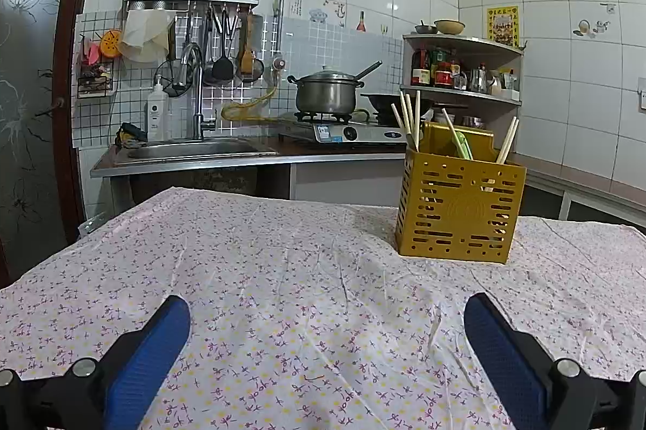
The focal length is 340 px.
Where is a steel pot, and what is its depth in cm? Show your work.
Position in the image: (326, 91)
Edge pixels: (334, 71), (341, 114)
Apparent size = √((341 - 334)² + (114 - 71)²) = 44 px
True size ≈ 17.2 cm
Distance from the camera = focal length × true size / apparent size = 340 × 17.2 / 44 = 132.9 cm
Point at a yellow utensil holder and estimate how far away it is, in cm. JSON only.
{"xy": [458, 205], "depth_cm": 38.5}
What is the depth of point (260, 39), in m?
1.38
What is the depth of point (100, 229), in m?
0.38
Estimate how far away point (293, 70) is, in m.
1.54
